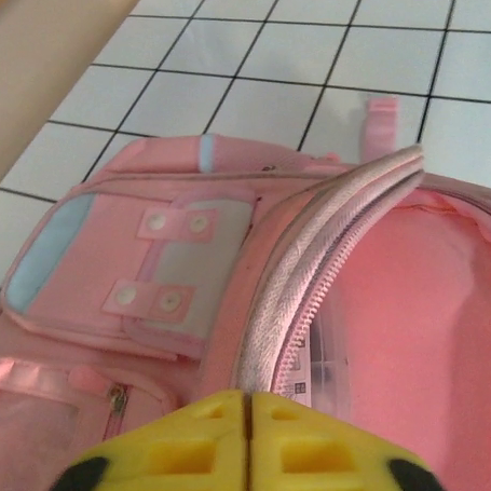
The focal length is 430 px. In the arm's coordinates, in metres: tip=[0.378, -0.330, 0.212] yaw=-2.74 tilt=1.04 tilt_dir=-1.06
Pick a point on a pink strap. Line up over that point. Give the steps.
Pink strap: at (378, 144)
Where the gripper would land: (304, 488)
Error right in the picture ≈ 0.088 m
Error up in the picture ≈ 0.272 m
Picture right, in the arm's axes = (cos(yaw), sin(yaw)) = (cos(-2.74), sin(-2.74)) = (-0.920, -0.391)
Picture up, in the arm's axes = (-sin(yaw), cos(yaw)) = (0.391, -0.920)
Move = error right × picture right + error up × picture up = 0.088 × (-0.920, -0.391) + 0.272 × (0.391, -0.920) = (0.025, -0.285) m
Target = tip + move = (0.378, -0.330) + (0.025, -0.285) = (0.403, -0.615) m
Distance to move = √(0.025² + (-0.285)²) = 0.286 m
Lined up before moving (within 0.02 m)? 0.286 ≥ 0.02, so no
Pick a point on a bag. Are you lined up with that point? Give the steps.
Bag: at (407, 301)
Where the gripper would land: (304, 488)
Error right in the picture ≈ 0.065 m
Error up in the picture ≈ 0.080 m
Picture right, in the arm's axes = (cos(yaw), sin(yaw)) = (cos(-2.74), sin(-2.74)) = (-0.920, -0.391)
Picture up, in the arm's axes = (-sin(yaw), cos(yaw)) = (0.391, -0.920)
Move = error right × picture right + error up × picture up = 0.065 × (-0.920, -0.391) + 0.080 × (0.391, -0.920) = (-0.029, -0.099) m
Target = tip + move = (0.378, -0.330) + (-0.029, -0.099) = (0.349, -0.429) m
Distance to move = √((-0.029)² + (-0.099)²) = 0.103 m
Lined up (within 0.02 m)? 0.103 ≥ 0.02, so no
